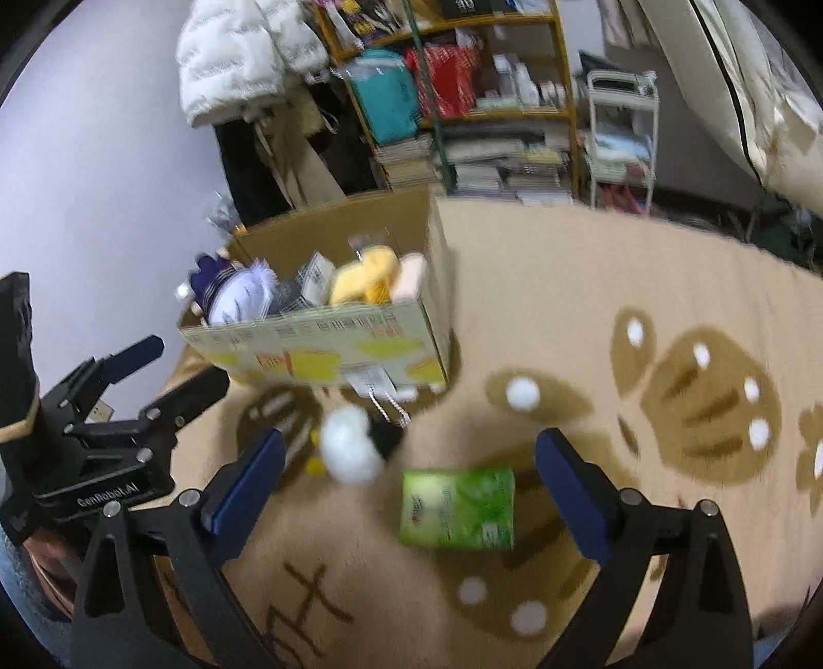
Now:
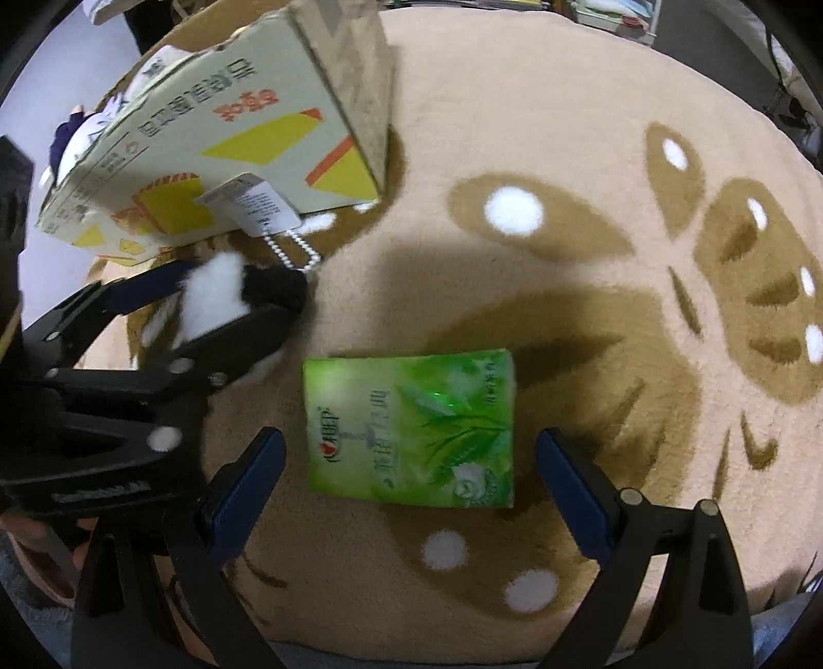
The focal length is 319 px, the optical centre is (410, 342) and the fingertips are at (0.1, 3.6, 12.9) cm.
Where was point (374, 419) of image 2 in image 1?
[443, 502]
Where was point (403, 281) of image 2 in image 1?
[458, 434]
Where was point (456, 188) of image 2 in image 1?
[490, 379]
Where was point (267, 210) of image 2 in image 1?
[375, 381]
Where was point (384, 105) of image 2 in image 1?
[447, 314]
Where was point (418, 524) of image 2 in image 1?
[457, 573]
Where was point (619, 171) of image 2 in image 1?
[591, 358]
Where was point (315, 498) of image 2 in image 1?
[399, 551]
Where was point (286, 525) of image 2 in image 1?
[371, 572]
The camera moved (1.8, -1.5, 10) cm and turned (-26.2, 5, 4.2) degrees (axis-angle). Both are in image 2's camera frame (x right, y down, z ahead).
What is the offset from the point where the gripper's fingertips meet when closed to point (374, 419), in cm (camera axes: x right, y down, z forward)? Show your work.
Same point in image 1: (443, 502)
Lens distortion: too large to triangulate
Depth ≈ 10.3 cm
Right of the camera = (x − centre x) × depth / focal length = (374 − 410) × 10.3 / 319 = -1.2 cm
Down from the camera = (y − centre y) × depth / focal length = (419 − 342) × 10.3 / 319 = 2.5 cm
From the fingertips = (right, down, depth) − fingertips = (-1.2, 2.5, 10.3) − (0.1, 3.6, 12.9) = (-1.3, -1.1, -2.6) cm
Between the fingers? maybe
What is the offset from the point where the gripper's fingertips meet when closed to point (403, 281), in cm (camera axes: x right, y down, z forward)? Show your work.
Same point in image 1: (458, 434)
Lens distortion: too large to triangulate
Depth ≈ 13.0 cm
Right of the camera = (x − centre x) × depth / focal length = (403 − 410) × 13.0 / 319 = -0.3 cm
Down from the camera = (y − centre y) × depth / focal length = (281 − 342) × 13.0 / 319 = -2.5 cm
From the fingertips = (right, down, depth) − fingertips = (-0.3, -2.5, 13.0) − (0.1, 3.6, 12.9) = (-0.4, -6.1, 0.1) cm
Between the fingers? no
